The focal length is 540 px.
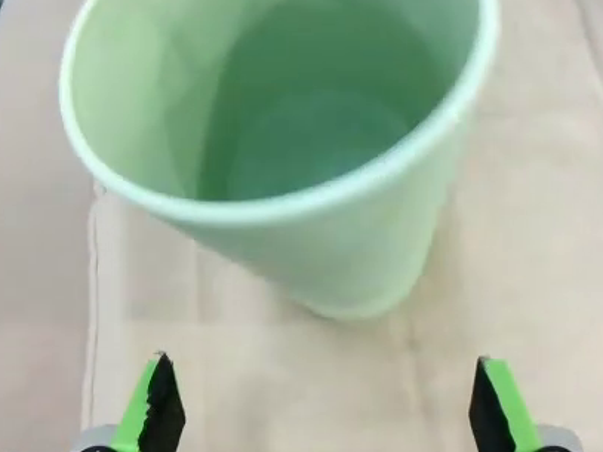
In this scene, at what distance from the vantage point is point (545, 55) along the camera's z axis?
0.251 m

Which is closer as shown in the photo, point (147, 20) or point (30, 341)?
point (147, 20)

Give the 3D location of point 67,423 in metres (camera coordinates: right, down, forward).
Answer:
(-0.122, 0.102, 0.248)

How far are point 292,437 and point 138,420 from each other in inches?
4.83

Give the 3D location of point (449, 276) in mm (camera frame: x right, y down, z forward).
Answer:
(64, 22, 225)

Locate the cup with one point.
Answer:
(297, 129)

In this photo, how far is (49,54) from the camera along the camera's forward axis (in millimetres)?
340

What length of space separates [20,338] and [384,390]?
200 millimetres

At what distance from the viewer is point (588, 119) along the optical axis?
0.236 meters

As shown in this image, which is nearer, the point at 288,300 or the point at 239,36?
the point at 239,36

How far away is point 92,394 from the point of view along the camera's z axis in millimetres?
249

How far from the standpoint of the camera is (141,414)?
0.111 m

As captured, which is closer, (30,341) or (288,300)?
(288,300)

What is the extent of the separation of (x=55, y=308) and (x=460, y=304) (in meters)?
0.208

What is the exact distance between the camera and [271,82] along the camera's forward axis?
0.514ft

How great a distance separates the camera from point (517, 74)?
24.9 centimetres

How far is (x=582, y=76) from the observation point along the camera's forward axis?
244mm

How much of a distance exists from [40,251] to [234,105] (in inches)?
7.49
